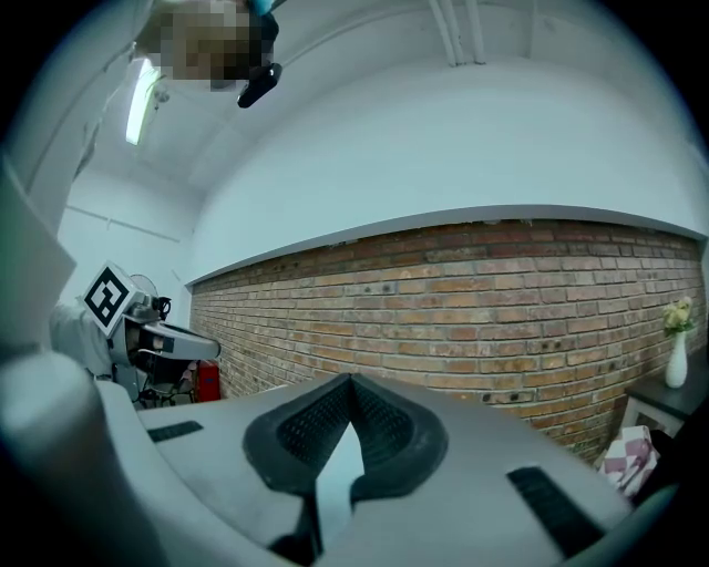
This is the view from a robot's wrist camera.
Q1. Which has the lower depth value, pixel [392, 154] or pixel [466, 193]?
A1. pixel [466, 193]

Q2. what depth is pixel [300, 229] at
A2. 76.0 cm

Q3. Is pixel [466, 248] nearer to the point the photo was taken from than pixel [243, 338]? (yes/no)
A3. yes

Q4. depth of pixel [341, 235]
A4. 69.5 cm

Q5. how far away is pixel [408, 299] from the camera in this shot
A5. 62.8 cm

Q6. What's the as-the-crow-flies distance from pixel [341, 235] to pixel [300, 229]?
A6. 22.1 cm

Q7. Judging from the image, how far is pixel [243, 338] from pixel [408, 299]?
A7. 119.3 cm

